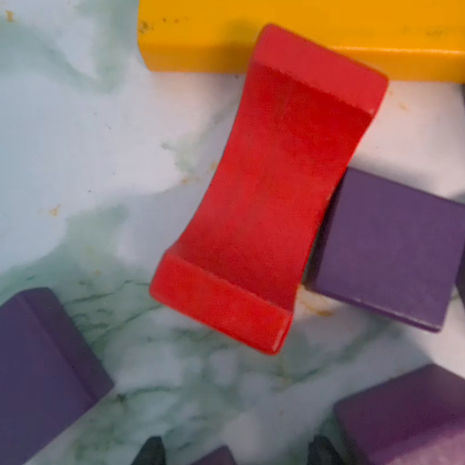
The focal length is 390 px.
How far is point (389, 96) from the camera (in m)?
0.108
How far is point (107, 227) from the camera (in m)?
0.106
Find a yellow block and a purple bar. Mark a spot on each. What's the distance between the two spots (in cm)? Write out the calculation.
Yellow block: at (403, 2), depth ≈ 9.4 cm
Purple bar: at (392, 239), depth ≈ 9.0 cm
Difference in the image plane ≈ 5.4 cm
Depth difference = 9.4 - 9.0 = 0.4 cm
Distance = √(difference in the image plane² + depth difference²) = √(5.4² + 0.4²) = 5.4 cm
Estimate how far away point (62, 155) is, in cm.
10.7
